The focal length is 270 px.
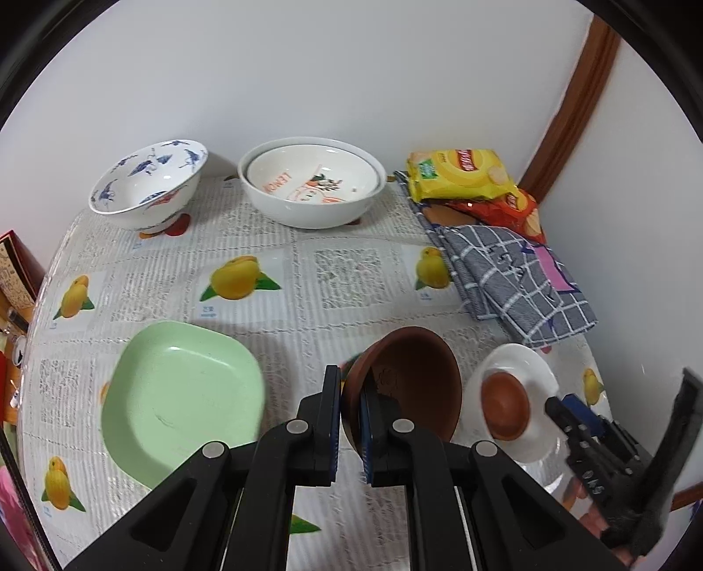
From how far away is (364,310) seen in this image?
0.953ft

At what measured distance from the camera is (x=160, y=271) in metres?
0.266

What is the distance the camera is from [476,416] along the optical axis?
7.55 inches

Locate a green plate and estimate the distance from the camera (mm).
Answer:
(180, 405), 189 mm

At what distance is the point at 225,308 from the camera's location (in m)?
0.259

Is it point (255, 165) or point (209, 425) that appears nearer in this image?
point (209, 425)

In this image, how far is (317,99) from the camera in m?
0.325

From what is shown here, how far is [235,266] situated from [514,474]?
0.984 feet

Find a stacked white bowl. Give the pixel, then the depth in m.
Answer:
(307, 189), 0.373 m

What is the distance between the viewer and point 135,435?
16.2 centimetres

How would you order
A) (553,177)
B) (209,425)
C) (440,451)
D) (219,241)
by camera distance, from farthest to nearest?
(553,177), (219,241), (209,425), (440,451)

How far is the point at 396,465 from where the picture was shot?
64 millimetres

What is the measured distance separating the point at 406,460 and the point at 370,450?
0.035 feet

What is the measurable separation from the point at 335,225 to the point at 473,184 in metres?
0.235

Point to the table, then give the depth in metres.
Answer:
(343,268), 0.314 metres

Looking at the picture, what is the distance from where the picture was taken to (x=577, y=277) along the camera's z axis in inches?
17.77

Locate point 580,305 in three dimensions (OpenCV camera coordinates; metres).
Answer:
(0.383, 0.000, 0.321)

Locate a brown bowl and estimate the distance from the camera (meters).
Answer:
(413, 378), 0.134 meters

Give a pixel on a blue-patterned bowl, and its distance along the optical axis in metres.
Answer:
[145, 184], 0.302 metres

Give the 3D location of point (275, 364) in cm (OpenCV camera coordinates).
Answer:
(-6.7, 5.4, 24.0)

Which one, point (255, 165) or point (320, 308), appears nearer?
point (320, 308)

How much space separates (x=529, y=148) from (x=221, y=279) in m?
0.678
